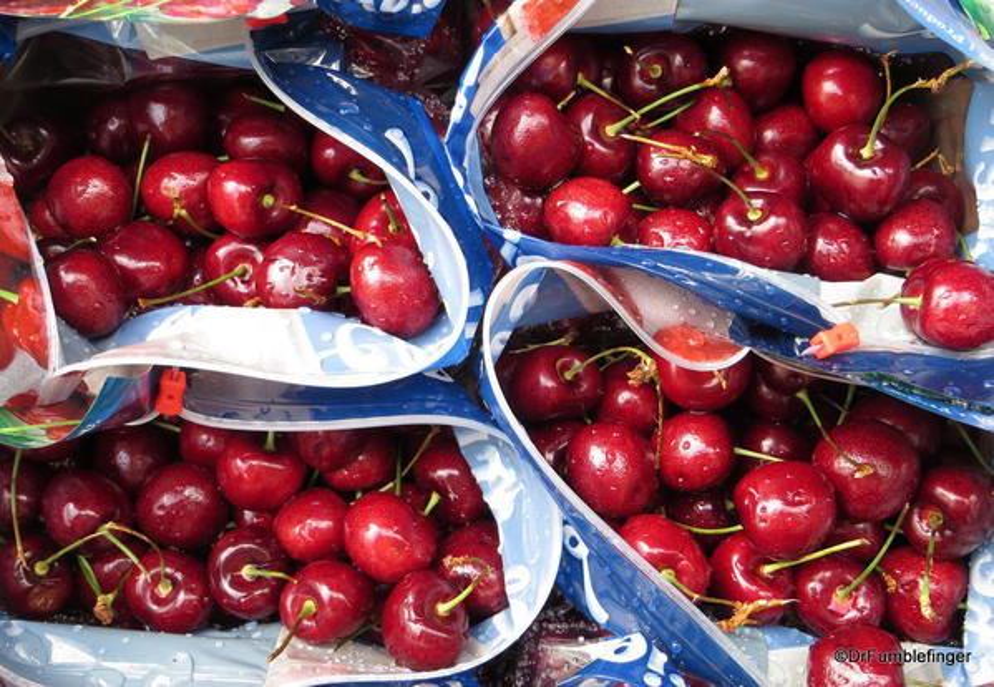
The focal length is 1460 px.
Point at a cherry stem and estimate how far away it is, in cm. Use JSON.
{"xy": [671, 97], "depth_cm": 36.9}
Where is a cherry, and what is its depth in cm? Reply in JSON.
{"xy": [868, 468], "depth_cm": 35.6}
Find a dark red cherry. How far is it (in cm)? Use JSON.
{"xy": [611, 470], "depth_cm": 36.1}
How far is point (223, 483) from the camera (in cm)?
37.9
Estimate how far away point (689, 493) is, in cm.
38.1
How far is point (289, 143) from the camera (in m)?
0.385
